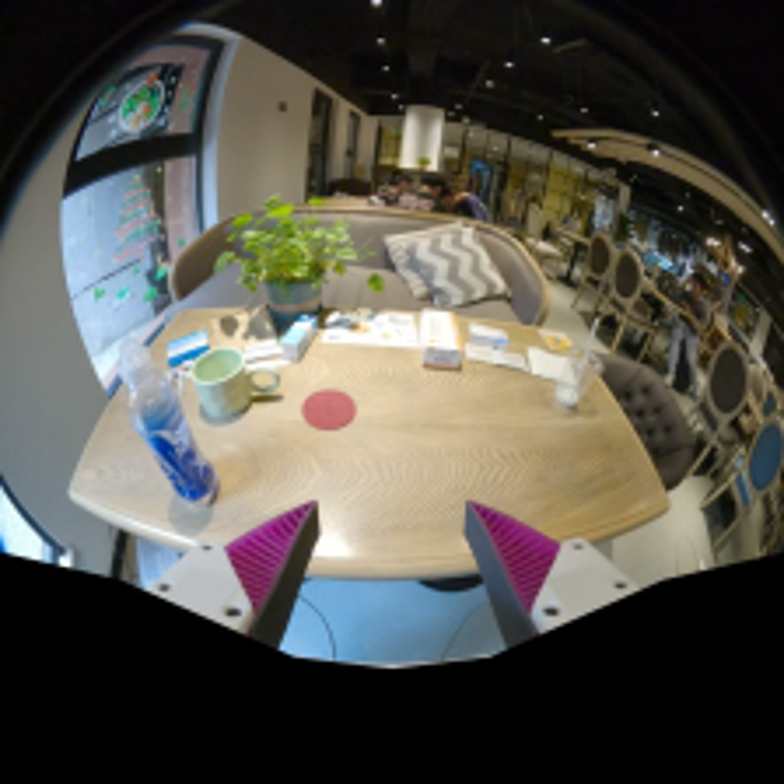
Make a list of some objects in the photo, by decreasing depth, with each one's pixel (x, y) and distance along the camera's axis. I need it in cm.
round back chair: [600, 257]; 234.0 cm
round back chair: [628, 278]; 192.9 cm
grey chevron pillow: [453, 267]; 132.0 cm
beige sofa: [194, 281]; 122.1 cm
blue and white box: [477, 334]; 70.4 cm
white paper: [383, 330]; 70.2 cm
white paper: [547, 365]; 67.2 cm
white paper: [488, 355]; 66.9 cm
white box: [439, 330]; 62.9 cm
blue and white box: [299, 337]; 57.9 cm
green potted plant: [288, 253]; 55.6 cm
blue and white box: [194, 344]; 55.5 cm
clear drinking glass: [579, 369]; 52.8 cm
red round coaster: [330, 407]; 50.4 cm
light green mug: [222, 379]; 50.3 cm
blue plastic bottle: [159, 418]; 22.6 cm

